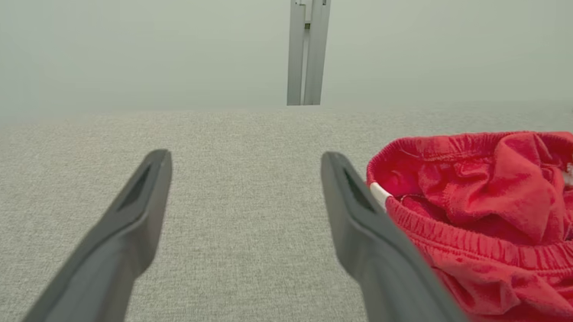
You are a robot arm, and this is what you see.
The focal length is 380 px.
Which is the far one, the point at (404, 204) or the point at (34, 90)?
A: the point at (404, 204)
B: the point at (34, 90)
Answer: B
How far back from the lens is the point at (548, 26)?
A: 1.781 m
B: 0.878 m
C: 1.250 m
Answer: B
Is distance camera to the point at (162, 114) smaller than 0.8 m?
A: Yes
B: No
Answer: A
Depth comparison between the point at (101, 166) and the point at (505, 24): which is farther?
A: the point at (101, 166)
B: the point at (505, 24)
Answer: B
